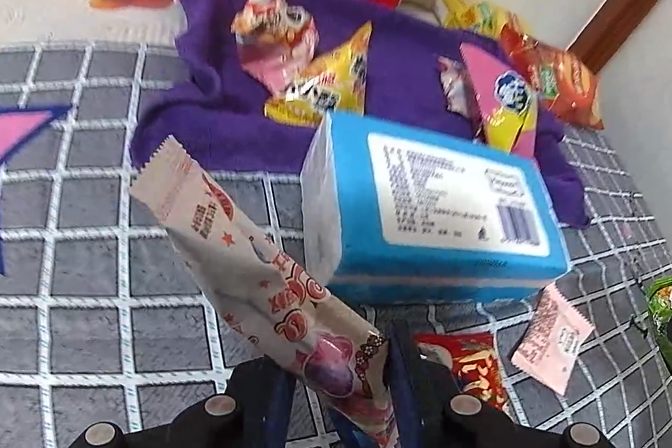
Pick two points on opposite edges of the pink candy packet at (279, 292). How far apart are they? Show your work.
True size ≈ 2.1 cm
Edges: (240, 335), (302, 269)
Size in the image = √((302 − 240)² + (335 − 269)²) = 91 px
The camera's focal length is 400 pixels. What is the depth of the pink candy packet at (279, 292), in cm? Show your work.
Distance from the camera = focal length × true size / size in the image = 400 × 2.1 / 91 = 9.2 cm
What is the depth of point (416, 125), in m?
0.32
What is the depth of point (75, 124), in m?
0.20
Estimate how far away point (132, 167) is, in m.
0.20
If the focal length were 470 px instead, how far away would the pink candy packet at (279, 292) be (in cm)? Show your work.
Distance from the camera = focal length × true size / size in the image = 470 × 2.1 / 91 = 10.8 cm
